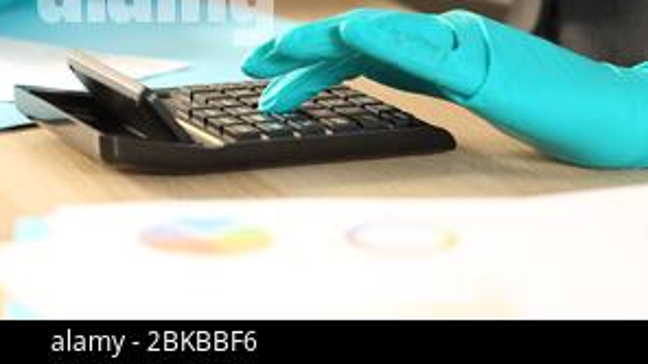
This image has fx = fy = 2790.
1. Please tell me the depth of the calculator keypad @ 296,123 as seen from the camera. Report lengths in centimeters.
131.9 cm
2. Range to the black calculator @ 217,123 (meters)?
1.310 m
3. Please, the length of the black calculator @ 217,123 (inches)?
8.1 in
